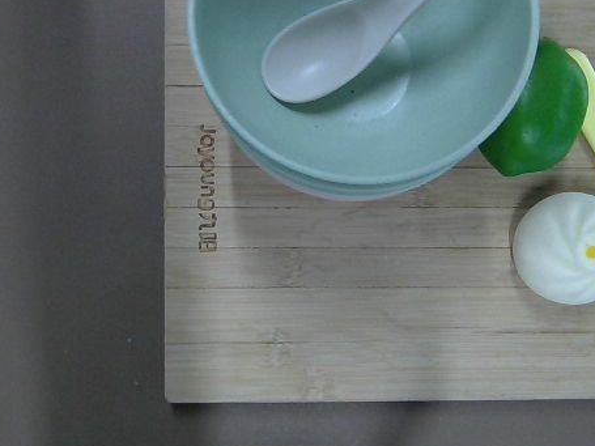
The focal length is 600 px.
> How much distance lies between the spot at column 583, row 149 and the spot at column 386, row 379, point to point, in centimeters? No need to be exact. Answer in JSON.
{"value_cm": 17}
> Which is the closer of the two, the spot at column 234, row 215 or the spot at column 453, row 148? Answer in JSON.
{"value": "spot at column 453, row 148"}
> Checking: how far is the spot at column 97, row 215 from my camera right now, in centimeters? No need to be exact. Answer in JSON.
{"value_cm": 35}
